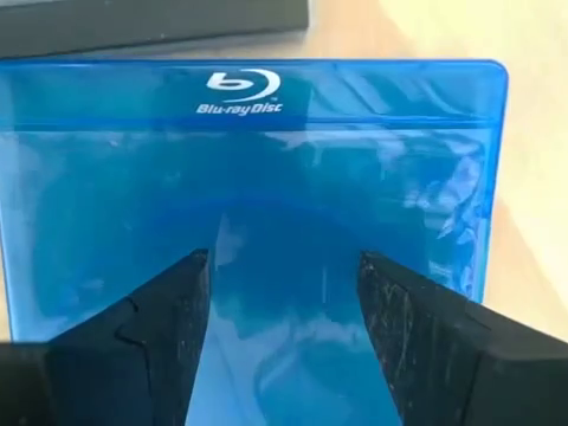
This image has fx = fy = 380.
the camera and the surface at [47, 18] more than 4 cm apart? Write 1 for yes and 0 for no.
1

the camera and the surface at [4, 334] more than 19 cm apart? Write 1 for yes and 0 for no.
0

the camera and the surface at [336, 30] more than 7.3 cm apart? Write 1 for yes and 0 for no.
1

